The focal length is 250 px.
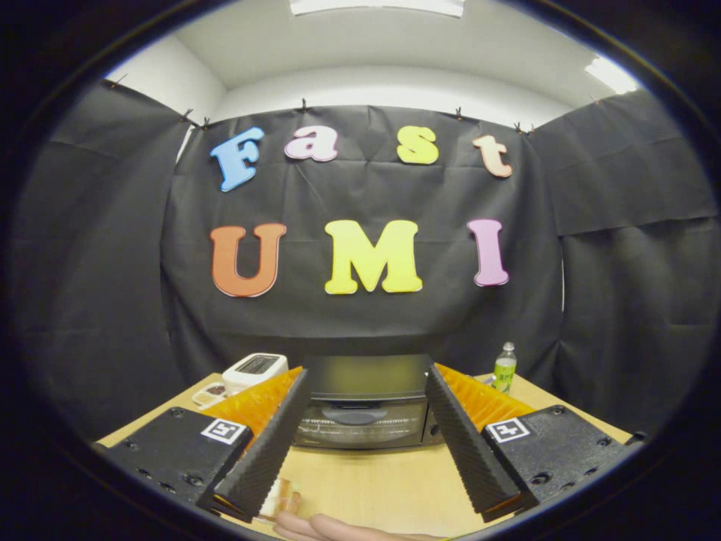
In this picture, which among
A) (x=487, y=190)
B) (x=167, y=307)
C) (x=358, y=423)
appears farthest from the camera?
(x=487, y=190)

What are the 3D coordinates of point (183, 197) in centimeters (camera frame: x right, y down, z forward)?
(-85.8, -41.5, 91.3)

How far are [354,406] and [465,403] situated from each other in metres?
0.32

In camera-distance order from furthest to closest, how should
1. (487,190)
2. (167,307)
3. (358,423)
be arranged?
(487,190) → (167,307) → (358,423)

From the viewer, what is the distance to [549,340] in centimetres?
82.7

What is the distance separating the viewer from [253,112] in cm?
109.5

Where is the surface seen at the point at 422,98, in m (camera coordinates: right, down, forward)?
(0.375, -1.268, 1.151)

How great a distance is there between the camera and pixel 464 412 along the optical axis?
0.265 feet

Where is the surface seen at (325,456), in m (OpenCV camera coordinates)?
(-0.075, 0.419, 0.346)

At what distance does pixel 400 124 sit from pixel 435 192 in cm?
53.0

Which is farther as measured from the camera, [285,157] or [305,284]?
[285,157]

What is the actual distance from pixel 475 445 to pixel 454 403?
0.03 m

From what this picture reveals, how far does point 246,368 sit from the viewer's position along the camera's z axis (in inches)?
20.68

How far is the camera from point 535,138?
101.3 centimetres

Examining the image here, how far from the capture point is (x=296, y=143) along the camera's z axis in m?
1.02

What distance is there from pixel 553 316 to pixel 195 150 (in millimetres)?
2096

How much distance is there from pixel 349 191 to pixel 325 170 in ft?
0.55

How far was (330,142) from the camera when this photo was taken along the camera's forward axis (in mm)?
1032

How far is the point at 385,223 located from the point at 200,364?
1.01 m

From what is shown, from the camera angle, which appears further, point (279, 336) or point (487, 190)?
point (487, 190)

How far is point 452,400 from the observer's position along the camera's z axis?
93 mm

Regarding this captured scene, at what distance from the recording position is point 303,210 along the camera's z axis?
3.093ft

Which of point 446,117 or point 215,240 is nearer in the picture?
point 215,240
